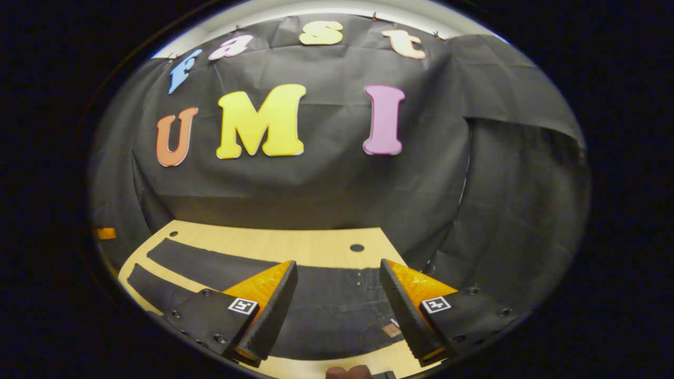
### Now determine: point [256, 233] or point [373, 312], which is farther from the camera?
point [256, 233]

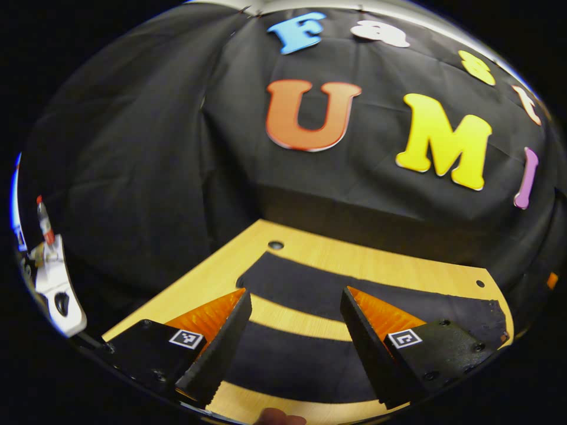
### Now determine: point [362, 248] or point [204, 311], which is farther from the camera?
point [362, 248]

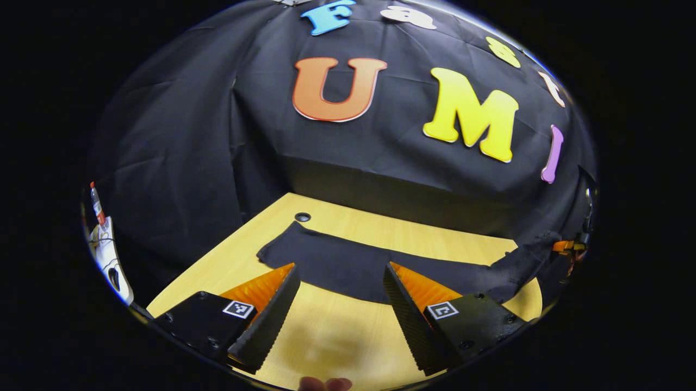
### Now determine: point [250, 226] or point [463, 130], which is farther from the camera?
point [250, 226]

